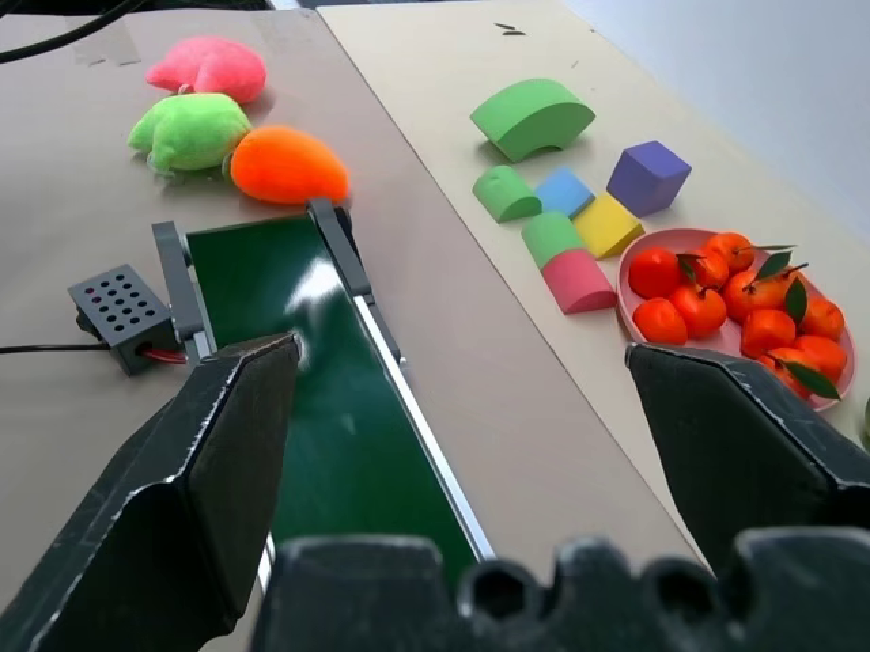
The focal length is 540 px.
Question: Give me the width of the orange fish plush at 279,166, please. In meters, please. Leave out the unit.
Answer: 0.063

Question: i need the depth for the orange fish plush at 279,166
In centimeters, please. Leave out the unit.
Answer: 43.3

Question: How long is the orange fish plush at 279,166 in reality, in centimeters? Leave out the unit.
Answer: 9.3

